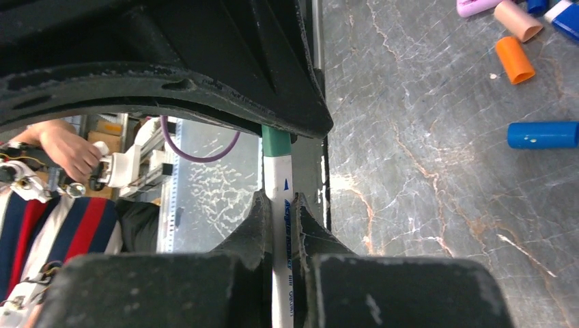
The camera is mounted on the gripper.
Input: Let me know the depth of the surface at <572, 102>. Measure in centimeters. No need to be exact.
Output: 17 centimeters
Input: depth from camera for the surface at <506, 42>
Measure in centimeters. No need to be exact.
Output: 19 centimeters
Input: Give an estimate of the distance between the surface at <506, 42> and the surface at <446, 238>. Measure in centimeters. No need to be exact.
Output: 14 centimeters
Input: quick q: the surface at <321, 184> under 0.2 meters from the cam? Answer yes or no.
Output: no
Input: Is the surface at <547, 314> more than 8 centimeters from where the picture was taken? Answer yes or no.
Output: yes
